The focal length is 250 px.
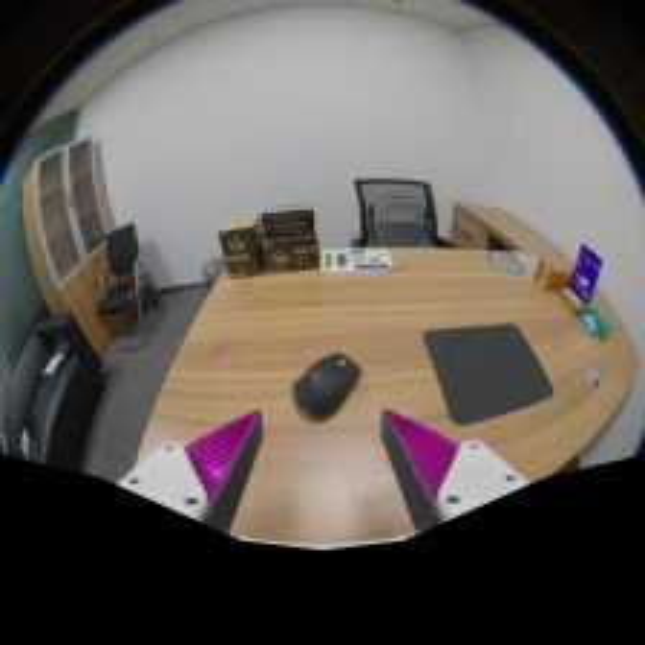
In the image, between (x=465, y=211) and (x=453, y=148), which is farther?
(x=453, y=148)

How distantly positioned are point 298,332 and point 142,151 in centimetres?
216.5

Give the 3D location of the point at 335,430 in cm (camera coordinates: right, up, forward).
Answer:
(1.7, -15.1, 32.7)

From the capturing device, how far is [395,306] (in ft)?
1.749

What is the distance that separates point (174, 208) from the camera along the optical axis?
1.624 meters

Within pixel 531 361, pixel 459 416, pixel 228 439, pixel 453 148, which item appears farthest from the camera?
pixel 453 148

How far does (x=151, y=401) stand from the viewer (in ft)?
3.827

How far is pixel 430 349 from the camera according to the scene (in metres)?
0.425

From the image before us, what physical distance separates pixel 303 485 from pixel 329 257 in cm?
60.8

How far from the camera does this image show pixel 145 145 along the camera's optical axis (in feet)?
4.009

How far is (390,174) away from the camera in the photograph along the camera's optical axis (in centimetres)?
151.2

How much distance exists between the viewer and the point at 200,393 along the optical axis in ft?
1.254

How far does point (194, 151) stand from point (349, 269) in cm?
166.8

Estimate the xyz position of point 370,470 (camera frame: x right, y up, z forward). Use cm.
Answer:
(6.0, -19.0, 27.6)

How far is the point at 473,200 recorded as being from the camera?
1542mm

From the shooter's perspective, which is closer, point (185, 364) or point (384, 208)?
point (185, 364)

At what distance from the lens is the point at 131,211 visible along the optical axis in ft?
5.147

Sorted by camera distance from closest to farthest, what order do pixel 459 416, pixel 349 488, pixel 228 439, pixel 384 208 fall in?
1. pixel 228 439
2. pixel 349 488
3. pixel 459 416
4. pixel 384 208

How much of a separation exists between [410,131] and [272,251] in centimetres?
150.6

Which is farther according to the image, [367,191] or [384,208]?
[367,191]

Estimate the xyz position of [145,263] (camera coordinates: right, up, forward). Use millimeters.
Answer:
(-1673, 546, 1891)

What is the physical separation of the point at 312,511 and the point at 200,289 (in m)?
2.200

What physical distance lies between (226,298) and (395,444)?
1.872 ft
